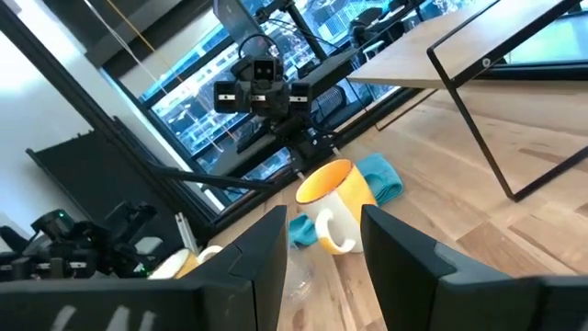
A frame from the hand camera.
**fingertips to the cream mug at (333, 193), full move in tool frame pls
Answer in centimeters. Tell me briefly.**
Shift 2.7cm right, 9.2cm down and 20.9cm forward.

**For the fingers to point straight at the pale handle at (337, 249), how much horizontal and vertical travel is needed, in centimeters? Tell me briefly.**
About 3.1cm right and 14.9cm down.

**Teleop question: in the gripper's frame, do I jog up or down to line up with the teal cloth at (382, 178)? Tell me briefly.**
Shift down.

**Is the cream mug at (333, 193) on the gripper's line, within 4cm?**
no

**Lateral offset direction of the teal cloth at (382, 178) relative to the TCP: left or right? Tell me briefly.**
Easy: right.

